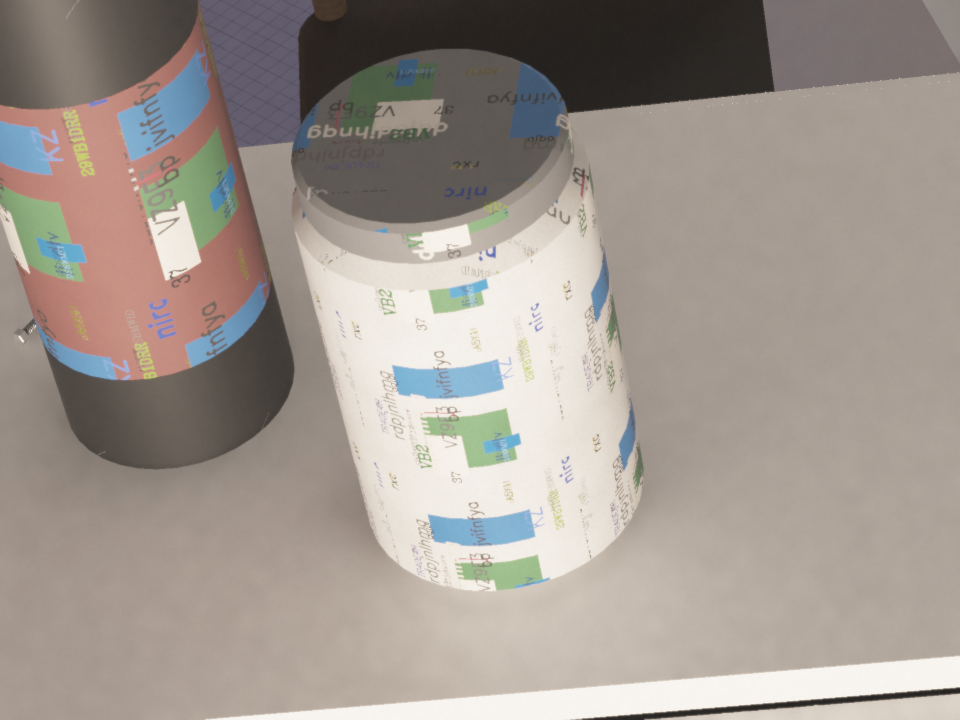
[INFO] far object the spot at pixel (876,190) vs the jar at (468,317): The spot at pixel (876,190).
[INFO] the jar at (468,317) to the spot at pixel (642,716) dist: 29 centimeters.
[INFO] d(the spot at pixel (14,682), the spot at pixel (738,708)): 28 centimeters.
